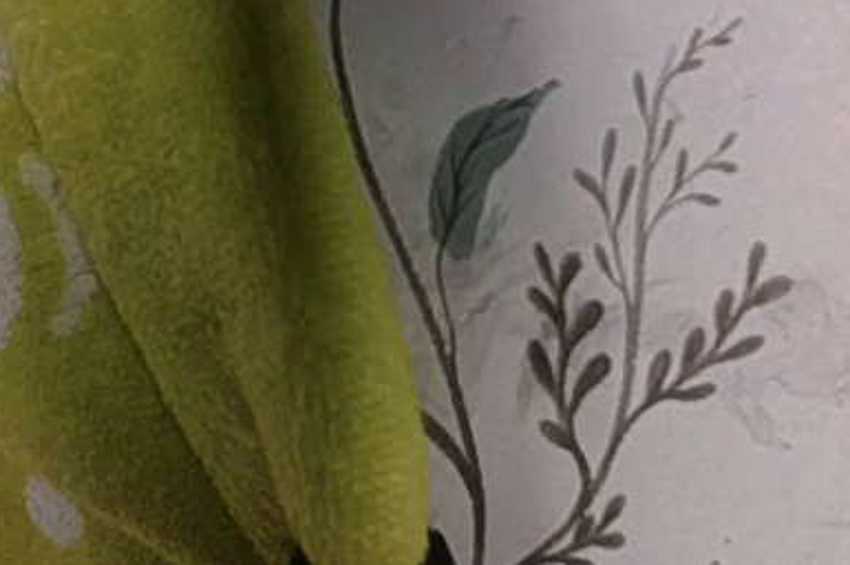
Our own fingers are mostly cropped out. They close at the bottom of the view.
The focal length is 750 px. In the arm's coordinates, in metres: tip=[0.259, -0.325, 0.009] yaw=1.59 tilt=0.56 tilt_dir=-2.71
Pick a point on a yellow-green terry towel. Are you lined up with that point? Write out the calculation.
Yellow-green terry towel: at (29, 250)
Spot straight below the gripper: (372, 560)
Gap right in the picture ≈ -0.045 m
Gap up in the picture ≈ 0.043 m
Picture right, in the arm's axes = (cos(yaw), sin(yaw)) = (cos(1.59), sin(1.59)) = (-0.019, 1.000)
Picture up, in the arm's axes = (-sin(yaw), cos(yaw)) = (-1.000, -0.019)
Move = gap right × picture right + gap up × picture up = -0.045 × (-0.019, 1.000) + 0.043 × (-1.000, -0.019) = (-0.042, -0.046) m
Target = tip + move = (0.259, -0.325) + (-0.042, -0.046) = (0.217, -0.371) m
Length of the move = √((-0.042)² + (-0.046)²) = 0.062 m
Lined up (within 0.02 m)? 0.062 ≥ 0.02, so no
